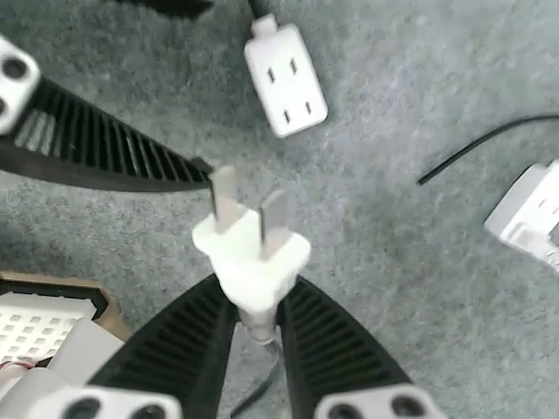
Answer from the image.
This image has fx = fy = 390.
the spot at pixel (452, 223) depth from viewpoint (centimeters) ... 25.3
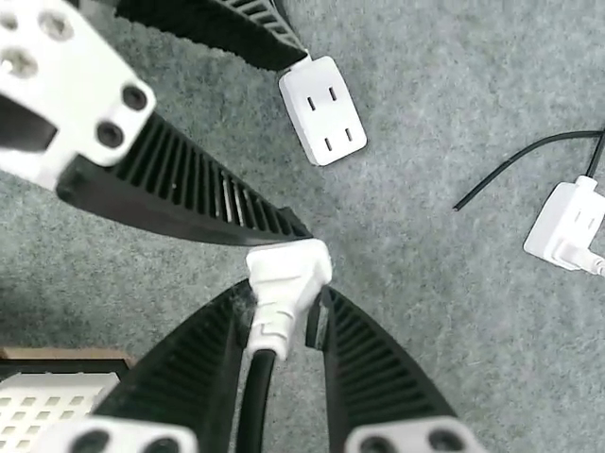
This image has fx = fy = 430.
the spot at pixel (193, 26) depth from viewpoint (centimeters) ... 12.6
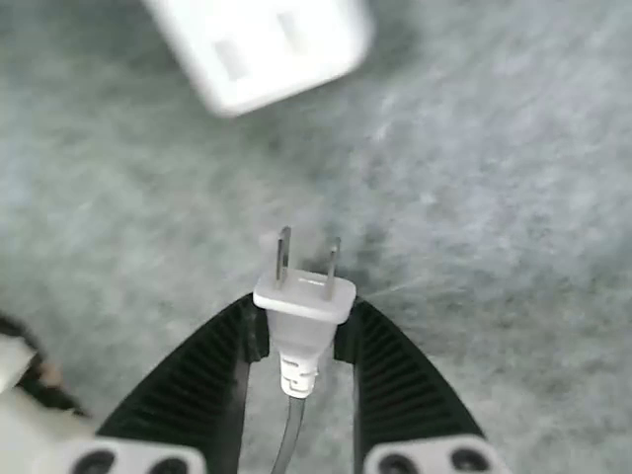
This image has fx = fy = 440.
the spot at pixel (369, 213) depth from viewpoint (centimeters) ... 11.0
